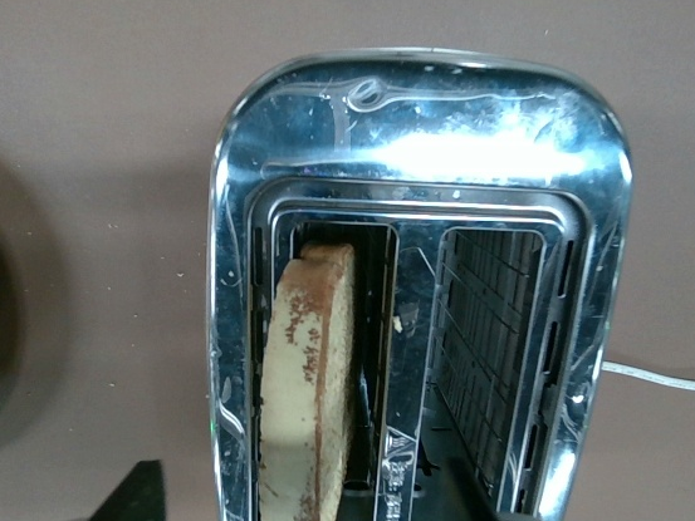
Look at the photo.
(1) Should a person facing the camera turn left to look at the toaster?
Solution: yes
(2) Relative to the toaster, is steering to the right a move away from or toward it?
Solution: toward
